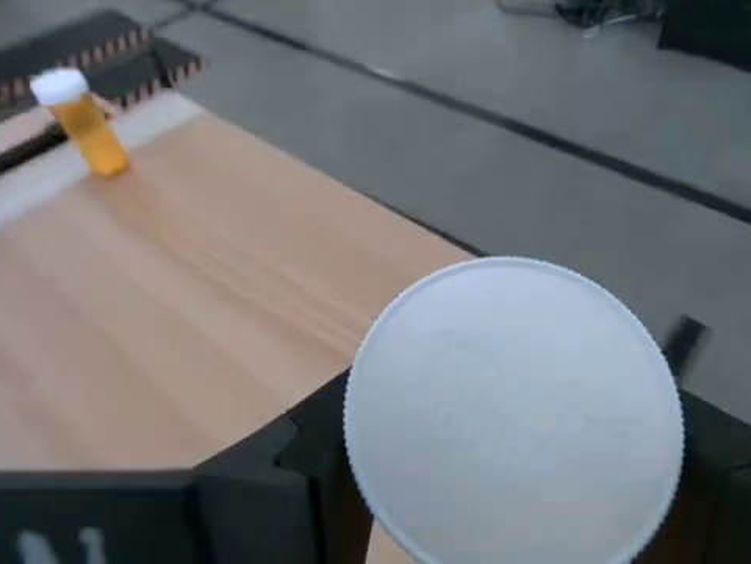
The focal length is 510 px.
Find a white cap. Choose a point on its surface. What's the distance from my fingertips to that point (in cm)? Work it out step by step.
Where the fingertips would meet: pixel (488, 371), depth ≈ 10.9 cm
White cap: pixel (512, 411), depth ≈ 6.6 cm
Ahead = object depth − fingertip depth = 6.6 − 10.9 = -4.3 cm
Right of the fingertips ≈ -0.1 cm
Down from the fingertips ≈ -0.2 cm
Distance = √(ahead² + right² + down²) = √((-4.3)² + (-0.1)² + (-0.2)²) = 4.3 cm
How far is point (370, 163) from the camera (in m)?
1.844
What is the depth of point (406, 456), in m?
0.064
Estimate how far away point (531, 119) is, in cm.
197.4
